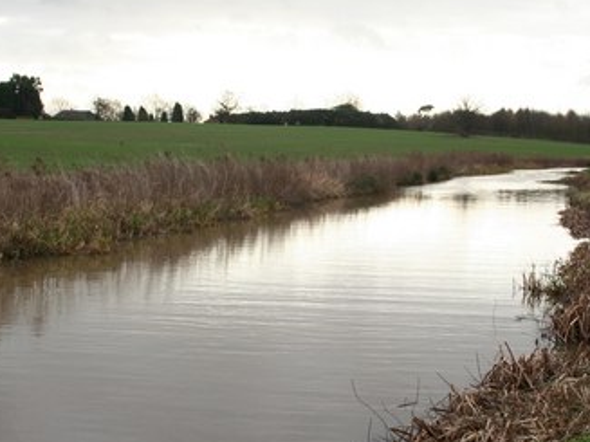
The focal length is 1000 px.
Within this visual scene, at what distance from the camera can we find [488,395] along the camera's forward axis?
8402 mm

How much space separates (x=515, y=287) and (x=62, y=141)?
39716mm

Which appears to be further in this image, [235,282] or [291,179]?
[291,179]

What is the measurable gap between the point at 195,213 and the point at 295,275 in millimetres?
8904

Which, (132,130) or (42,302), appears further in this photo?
(132,130)

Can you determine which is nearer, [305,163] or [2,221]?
[2,221]

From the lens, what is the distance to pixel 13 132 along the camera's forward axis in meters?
62.4

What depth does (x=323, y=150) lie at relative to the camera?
65.4 metres

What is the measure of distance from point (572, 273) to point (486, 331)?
2.69m

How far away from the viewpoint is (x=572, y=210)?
34.2 m

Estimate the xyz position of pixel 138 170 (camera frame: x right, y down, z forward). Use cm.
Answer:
(-427, -137, 2705)

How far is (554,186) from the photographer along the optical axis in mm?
56160

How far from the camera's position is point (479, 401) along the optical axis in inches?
326

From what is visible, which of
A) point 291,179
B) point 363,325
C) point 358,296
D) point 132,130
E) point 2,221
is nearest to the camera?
point 363,325

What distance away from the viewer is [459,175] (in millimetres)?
71356

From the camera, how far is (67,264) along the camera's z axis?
1937 centimetres

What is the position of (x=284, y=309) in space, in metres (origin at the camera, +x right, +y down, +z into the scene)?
(-0.16, 1.33, 14.99)

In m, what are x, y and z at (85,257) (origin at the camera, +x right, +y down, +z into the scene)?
(-4.31, 0.74, 20.45)

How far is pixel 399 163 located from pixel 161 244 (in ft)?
110

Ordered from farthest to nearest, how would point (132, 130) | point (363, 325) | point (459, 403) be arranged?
point (132, 130) → point (363, 325) → point (459, 403)

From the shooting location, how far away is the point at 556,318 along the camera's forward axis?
1228 centimetres

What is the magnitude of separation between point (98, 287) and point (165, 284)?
1.18 metres

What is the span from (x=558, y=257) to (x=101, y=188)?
35.8ft
